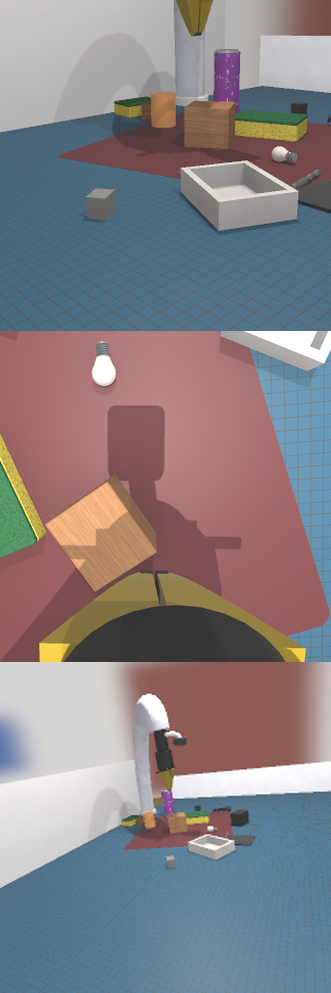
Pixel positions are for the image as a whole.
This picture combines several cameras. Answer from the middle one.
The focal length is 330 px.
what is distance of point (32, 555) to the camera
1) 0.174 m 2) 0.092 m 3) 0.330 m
3) 0.330 m

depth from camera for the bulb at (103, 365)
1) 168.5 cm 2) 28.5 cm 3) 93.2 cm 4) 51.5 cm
2) 28.5 cm

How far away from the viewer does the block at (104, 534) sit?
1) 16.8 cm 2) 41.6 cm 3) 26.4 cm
3) 26.4 cm

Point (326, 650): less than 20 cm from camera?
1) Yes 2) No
2) No

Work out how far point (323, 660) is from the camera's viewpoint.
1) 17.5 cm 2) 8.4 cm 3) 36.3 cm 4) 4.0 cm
3) 36.3 cm

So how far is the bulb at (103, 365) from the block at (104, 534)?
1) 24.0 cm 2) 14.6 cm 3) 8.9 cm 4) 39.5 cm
2) 14.6 cm

